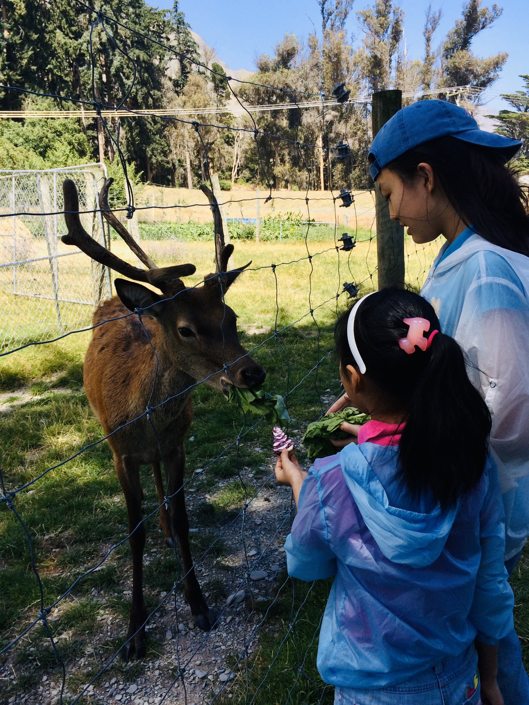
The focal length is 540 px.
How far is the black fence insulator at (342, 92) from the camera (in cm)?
336.7
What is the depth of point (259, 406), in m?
2.488
